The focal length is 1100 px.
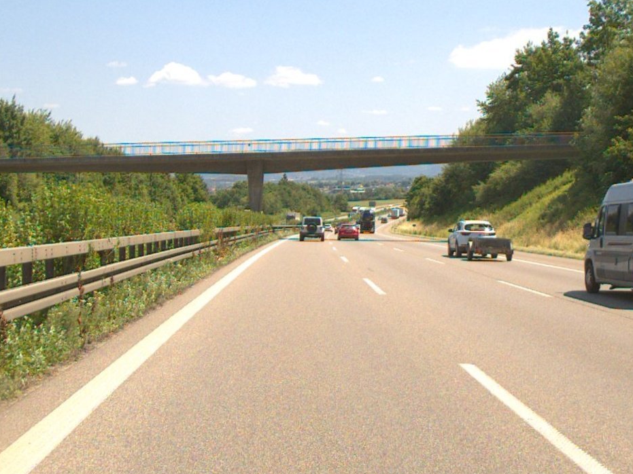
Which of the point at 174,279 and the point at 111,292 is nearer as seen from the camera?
the point at 111,292

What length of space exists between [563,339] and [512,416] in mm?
6148

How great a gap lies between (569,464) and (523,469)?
1.49ft

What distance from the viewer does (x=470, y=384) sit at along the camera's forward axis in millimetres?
10236

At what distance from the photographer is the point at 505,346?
1341 centimetres

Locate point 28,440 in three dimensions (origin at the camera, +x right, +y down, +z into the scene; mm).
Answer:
(-1934, 1303, 7389)

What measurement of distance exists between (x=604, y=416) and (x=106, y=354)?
570 cm

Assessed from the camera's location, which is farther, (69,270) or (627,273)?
(627,273)

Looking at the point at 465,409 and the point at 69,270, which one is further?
the point at 69,270

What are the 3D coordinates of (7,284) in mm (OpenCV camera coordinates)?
(-3612, 524, 12858)

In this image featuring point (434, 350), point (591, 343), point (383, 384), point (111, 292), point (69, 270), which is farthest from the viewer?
point (111, 292)

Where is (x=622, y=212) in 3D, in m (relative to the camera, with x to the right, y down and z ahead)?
(6.50, -0.48, 23.31)

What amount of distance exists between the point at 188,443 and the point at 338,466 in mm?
1149

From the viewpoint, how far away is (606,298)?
73.1ft

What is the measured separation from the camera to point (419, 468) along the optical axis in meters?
6.76

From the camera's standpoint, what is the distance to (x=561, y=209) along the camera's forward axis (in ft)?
254

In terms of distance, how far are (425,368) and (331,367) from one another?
37.9 inches

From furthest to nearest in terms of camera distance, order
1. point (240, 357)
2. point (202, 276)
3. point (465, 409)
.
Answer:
point (202, 276)
point (240, 357)
point (465, 409)

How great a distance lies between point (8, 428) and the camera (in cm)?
782

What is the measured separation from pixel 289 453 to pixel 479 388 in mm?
3306

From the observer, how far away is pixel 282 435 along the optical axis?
7.77 meters

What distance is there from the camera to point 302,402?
911 cm

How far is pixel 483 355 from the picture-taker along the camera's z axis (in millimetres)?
12459
